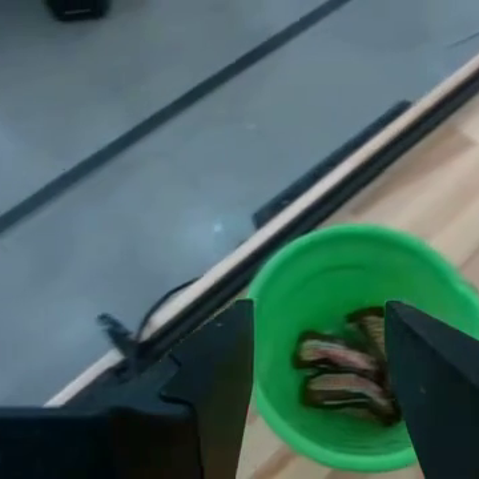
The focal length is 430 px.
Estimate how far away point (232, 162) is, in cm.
158.9
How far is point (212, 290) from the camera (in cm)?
45.1
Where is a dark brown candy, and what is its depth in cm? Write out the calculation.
Position in the image: (347, 393)
Endpoints: (348, 413), (357, 375)
Size in pixels = √((357 − 348)² + (413 − 375)²) = 39 px
Physical size ≈ 3.2 cm
Depth = focal length × physical size ÷ size in pixels = 430 × 3.2 ÷ 39 = 35.3 cm
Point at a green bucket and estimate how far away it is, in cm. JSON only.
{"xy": [353, 266], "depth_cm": 35.8}
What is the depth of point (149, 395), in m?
0.061
